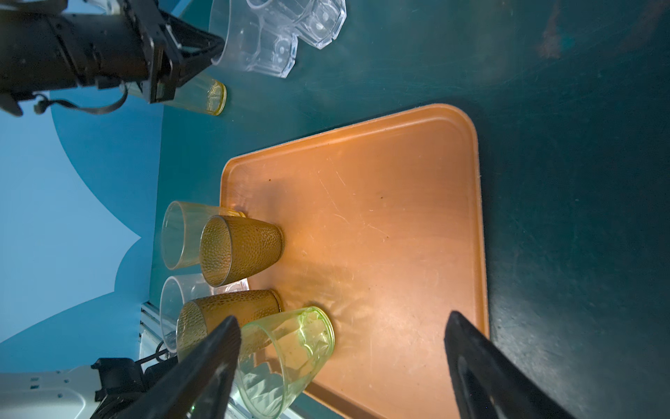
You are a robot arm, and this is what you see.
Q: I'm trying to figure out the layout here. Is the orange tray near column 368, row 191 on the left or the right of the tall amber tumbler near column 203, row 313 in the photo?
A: Right.
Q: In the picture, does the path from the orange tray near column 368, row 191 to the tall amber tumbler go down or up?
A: Down.
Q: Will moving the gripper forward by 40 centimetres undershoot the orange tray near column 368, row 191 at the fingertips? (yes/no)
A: No.
